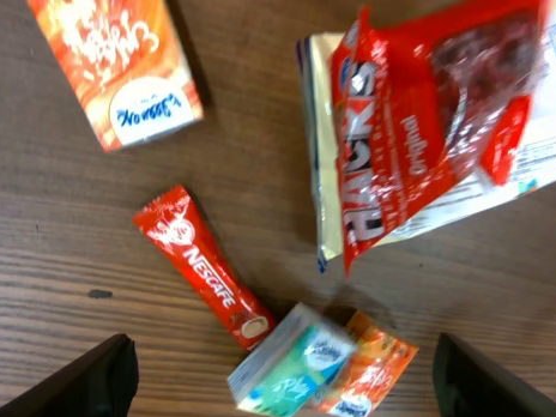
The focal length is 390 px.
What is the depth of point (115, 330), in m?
0.239
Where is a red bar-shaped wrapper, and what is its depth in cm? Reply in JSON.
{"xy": [169, 222], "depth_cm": 21.3}
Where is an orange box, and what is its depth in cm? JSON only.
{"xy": [113, 40], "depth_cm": 16.8}
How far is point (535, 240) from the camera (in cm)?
31.7
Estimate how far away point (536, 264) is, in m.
0.326
